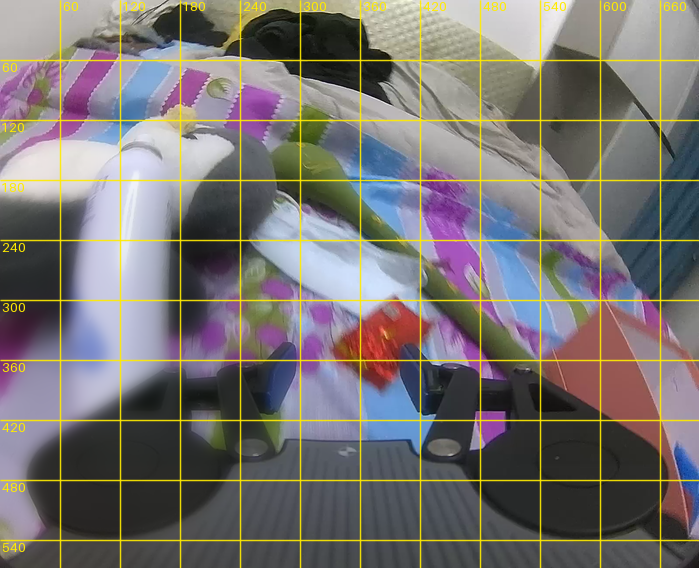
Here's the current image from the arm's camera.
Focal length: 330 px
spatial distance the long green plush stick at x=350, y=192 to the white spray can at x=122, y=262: 28.6 cm
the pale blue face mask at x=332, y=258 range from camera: 33.0 cm
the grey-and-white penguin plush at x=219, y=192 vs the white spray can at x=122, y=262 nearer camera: the white spray can
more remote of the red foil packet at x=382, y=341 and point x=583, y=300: point x=583, y=300
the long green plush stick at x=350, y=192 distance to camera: 38.1 cm
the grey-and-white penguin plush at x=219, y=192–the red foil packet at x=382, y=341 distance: 17.0 cm
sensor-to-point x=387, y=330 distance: 27.7 cm
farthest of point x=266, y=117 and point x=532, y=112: point x=532, y=112
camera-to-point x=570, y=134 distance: 158.3 cm
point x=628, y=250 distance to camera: 170.1 cm
